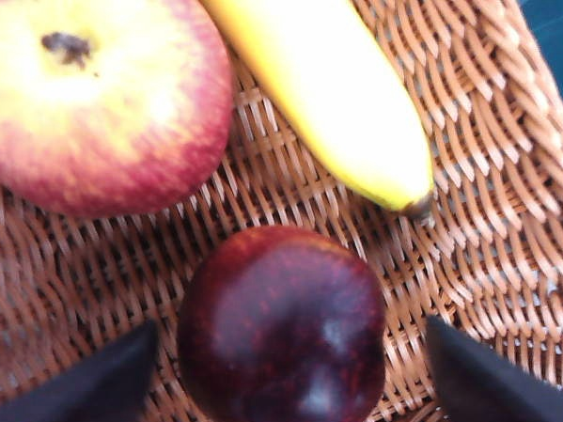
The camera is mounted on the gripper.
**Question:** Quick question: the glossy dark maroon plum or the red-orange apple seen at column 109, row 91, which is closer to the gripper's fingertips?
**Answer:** glossy dark maroon plum

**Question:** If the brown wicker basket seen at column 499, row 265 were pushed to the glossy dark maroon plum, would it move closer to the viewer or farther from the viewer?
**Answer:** closer

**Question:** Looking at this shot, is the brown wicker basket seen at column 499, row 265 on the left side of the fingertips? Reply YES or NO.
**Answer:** NO

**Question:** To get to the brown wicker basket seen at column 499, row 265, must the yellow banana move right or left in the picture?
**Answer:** right

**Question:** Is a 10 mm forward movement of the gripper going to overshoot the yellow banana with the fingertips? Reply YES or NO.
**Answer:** NO

